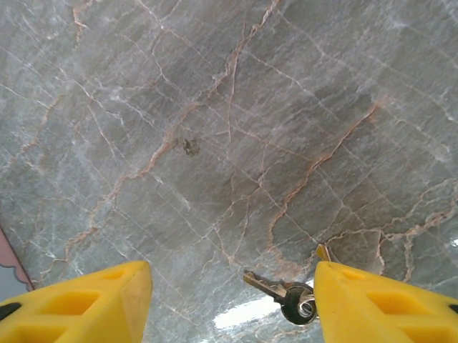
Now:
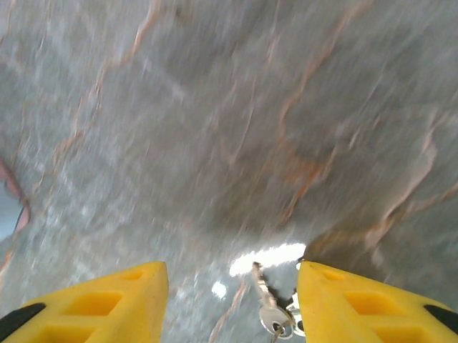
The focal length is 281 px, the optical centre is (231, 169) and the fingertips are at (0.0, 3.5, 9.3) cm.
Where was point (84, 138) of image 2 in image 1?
[98, 234]
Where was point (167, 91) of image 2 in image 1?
[177, 200]
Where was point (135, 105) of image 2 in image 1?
[148, 210]
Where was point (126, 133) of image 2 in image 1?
[138, 233]
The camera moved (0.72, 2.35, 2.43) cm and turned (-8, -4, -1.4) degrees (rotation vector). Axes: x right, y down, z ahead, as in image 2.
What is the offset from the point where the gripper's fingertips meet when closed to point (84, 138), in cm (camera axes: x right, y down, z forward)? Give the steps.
Same point in image 1: (98, 234)
Lens distortion: small
Corrected for the turn = (98, 234) rotated by (8, 4, 1.4) degrees = (123, 190)
Shift in y = 190 - 138 = 52 px
Pixels from centre = 190 - 169 = 21 px
Depth = (focal length * move down - pixels from centre * move ahead) / shift = (281 * 2.35 - 21 * 2.43) / 52 = (660.35 - 51.03) / 52 = 609.32 / 52 = 11.7 cm
Right of the camera = (x - centre x) * depth / focal length = (84 - 231) * 11.7 / 281 = -6.1 cm
Down from the camera = (y - centre y) * depth / focal length = (138 - 169) * 11.7 / 281 = -1.3 cm
Offset = (right, down, depth) - fingertips = (-6.1, -1.3, 11.7) - (0.0, 3.5, 9.3) = (-6.1, -4.8, 2.4) cm
Between the fingers? no
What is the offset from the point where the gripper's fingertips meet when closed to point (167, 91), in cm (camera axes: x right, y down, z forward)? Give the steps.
Same point in image 1: (177, 200)
Lens distortion: small
Corrected for the turn = (177, 200) rotated by (8, 4, 1.4) degrees = (197, 159)
Shift in y = 159 - 91 = 68 px
Pixels from centre = 159 - 169 = -10 px
Depth = (focal length * move down - pixels from centre * move ahead) / shift = (281 * 2.35 - (-10) * 2.43) / 68 = (660.35 - (-24.3)) / 68 = 684.65 / 68 = 10.1 cm
Right of the camera = (x - centre x) * depth / focal length = (167 - 231) * 10.1 / 281 = -2.3 cm
Down from the camera = (y - centre y) * depth / focal length = (91 - 169) * 10.1 / 281 = -2.8 cm
Offset = (right, down, depth) - fingertips = (-2.3, -2.8, 10.1) - (0.0, 3.5, 9.3) = (-2.3, -6.3, 0.8) cm
Between the fingers? no
